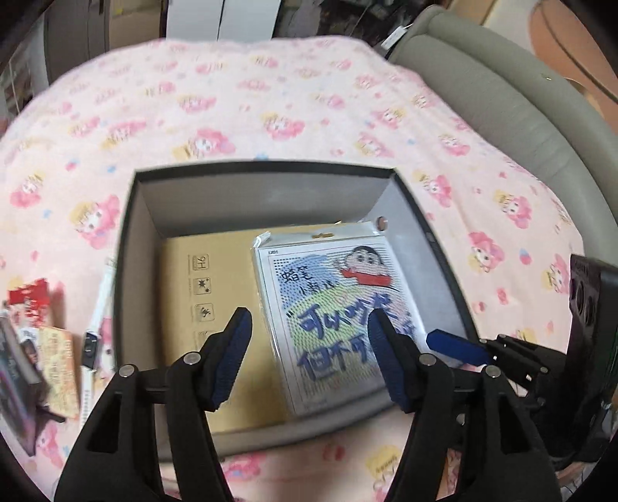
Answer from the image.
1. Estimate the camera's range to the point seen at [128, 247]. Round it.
15 centimeters.
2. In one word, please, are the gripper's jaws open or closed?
Open
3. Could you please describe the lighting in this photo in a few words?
Bright and fairly even
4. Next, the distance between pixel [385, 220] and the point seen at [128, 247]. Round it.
30 centimeters.
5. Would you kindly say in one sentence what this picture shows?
A dark gripper is held over a grey bin containing a cardboard box and a flat package with a cartoon character and Chinese writing, all on a pink cartoon-print fabric.
